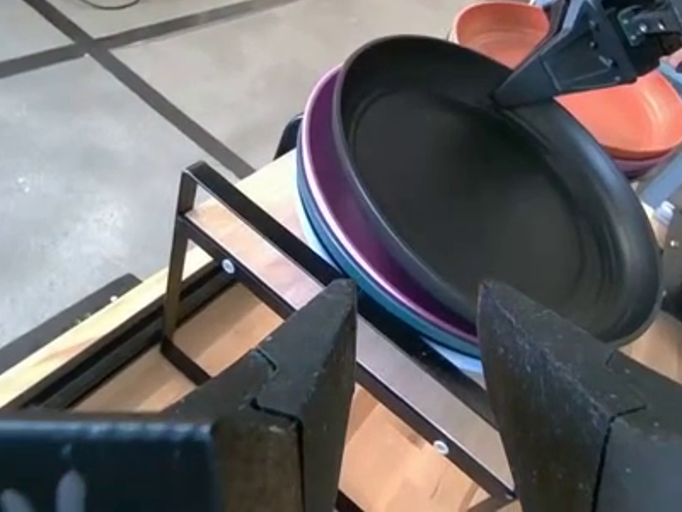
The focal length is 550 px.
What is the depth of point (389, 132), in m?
0.310
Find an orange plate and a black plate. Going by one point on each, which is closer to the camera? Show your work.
Orange plate: at (635, 118), depth ≈ 41.3 cm
Black plate: at (498, 198), depth ≈ 31.6 cm
Comparison: 31.6 < 41.3
Answer: black plate
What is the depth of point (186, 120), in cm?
185.8
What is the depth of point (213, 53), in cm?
219.6
